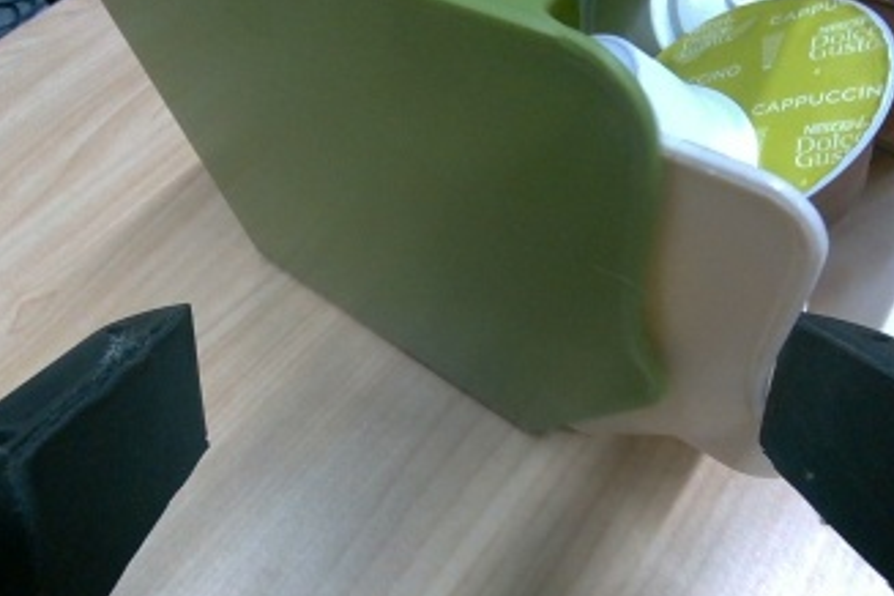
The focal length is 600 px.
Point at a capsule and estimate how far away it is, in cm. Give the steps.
Location: (796, 88)
Endpoints: (758, 127), (873, 15)
Span in the image = sqrt((873 - 758)**2 + (127 - 15)**2) = 161 px
Physical span ~ 3.5 cm
Depth = focal length * physical span / span in the image = 600 * 3.5 / 161 = 13.0 cm
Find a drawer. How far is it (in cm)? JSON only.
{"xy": [734, 299], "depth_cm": 7.4}
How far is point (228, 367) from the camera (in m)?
0.200
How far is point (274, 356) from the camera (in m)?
0.200
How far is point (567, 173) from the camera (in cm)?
7.8
